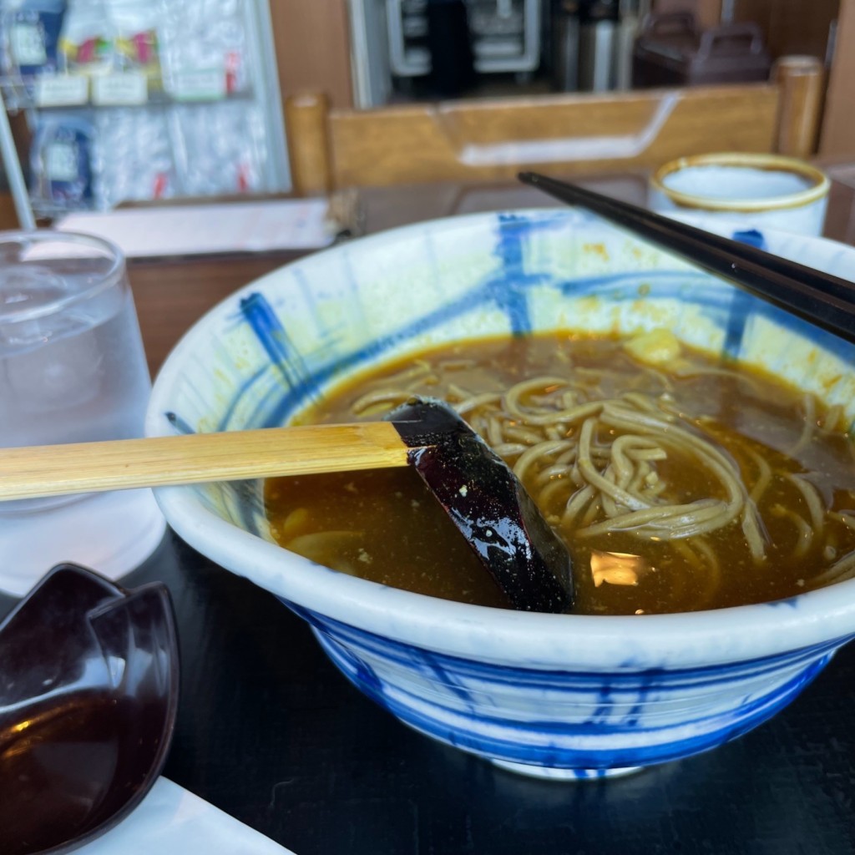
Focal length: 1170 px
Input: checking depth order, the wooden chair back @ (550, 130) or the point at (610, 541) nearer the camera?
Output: point at (610, 541)
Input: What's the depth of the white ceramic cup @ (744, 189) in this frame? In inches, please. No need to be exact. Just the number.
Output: 26
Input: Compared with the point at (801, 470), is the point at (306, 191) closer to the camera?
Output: No
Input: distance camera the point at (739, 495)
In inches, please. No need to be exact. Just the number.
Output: 18
